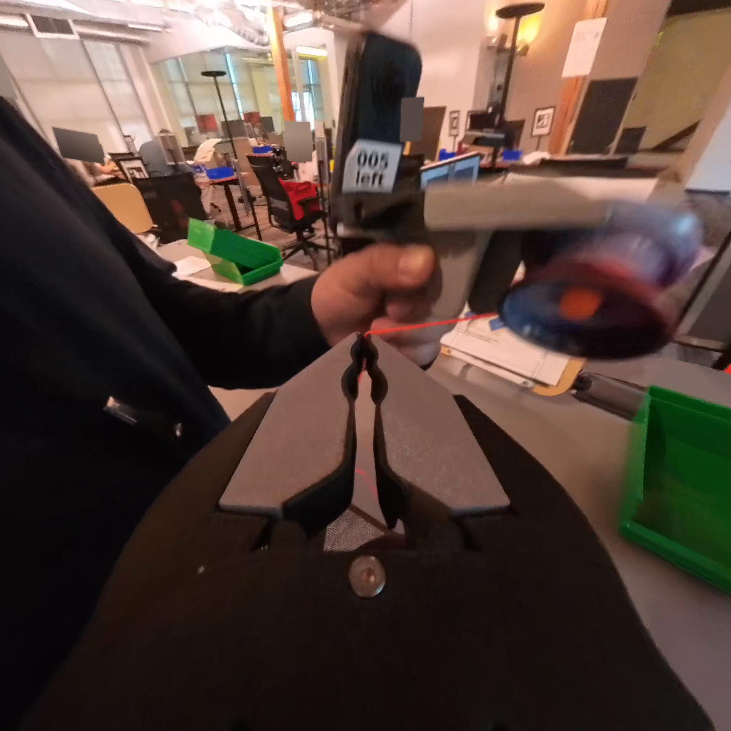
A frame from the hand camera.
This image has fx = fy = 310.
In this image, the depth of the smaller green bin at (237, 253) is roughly 119 cm.
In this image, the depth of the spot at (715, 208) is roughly 424 cm.
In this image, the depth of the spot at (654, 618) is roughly 40 cm.
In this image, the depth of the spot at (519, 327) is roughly 14 cm.
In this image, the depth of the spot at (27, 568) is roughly 13 cm.
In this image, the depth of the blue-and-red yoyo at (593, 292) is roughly 10 cm.
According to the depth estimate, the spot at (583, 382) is 72 cm from the camera.
